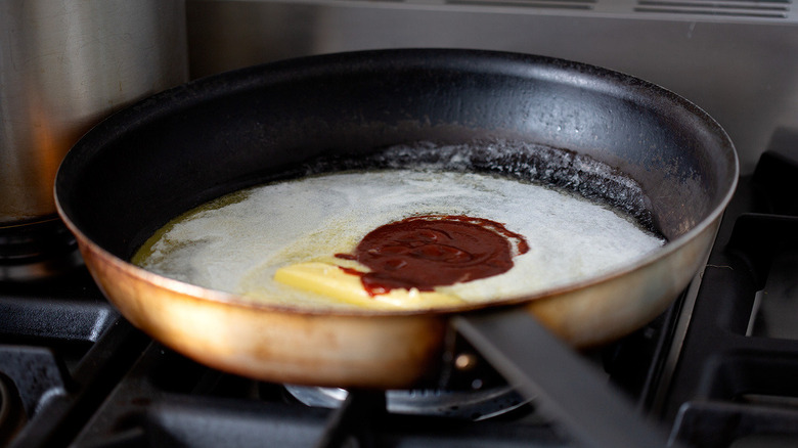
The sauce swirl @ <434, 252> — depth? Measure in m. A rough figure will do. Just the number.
0.45
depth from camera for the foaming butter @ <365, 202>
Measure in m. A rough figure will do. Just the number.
0.50
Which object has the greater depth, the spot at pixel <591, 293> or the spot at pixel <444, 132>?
spot at pixel <444, 132>
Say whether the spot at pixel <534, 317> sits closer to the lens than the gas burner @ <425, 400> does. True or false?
True.
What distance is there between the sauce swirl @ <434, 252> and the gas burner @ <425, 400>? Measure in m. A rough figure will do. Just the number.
0.07
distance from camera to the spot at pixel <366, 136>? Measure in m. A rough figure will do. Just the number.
0.53
